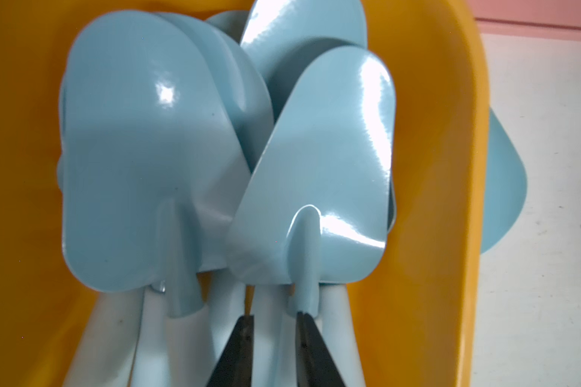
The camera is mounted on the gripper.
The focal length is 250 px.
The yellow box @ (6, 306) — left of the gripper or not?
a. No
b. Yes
b.
